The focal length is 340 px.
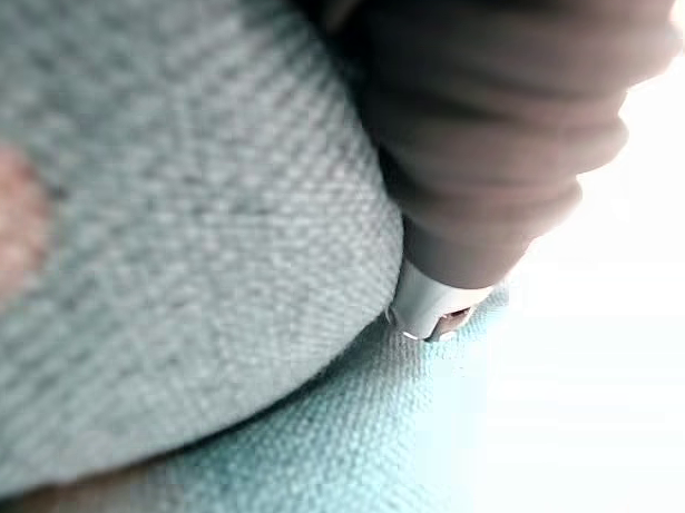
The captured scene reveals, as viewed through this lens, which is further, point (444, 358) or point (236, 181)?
point (444, 358)

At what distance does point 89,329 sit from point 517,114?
2.67 inches

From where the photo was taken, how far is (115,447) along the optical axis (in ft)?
0.174

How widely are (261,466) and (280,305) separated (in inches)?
1.18

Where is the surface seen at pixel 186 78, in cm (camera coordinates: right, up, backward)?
(-2.0, 2.3, -4.4)

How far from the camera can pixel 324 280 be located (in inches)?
2.50

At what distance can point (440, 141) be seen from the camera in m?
0.053

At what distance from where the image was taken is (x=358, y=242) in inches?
2.50

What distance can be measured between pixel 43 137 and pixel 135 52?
14 millimetres

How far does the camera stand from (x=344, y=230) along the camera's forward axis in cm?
6.1

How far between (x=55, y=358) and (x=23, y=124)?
0.028 m

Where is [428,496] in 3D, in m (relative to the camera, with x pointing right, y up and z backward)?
(0.017, -0.049, -0.067)

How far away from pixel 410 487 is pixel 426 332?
3.3 centimetres

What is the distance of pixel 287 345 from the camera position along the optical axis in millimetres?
65

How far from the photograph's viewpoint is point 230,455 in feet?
0.204

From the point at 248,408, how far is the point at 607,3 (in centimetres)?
8.3

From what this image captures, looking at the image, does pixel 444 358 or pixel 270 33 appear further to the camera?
pixel 444 358

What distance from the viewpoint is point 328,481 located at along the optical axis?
63mm

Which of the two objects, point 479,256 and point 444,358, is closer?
point 479,256

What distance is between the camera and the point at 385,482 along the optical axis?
0.216ft

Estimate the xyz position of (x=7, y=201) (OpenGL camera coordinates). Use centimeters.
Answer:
(-3.6, 0.6, -3.7)
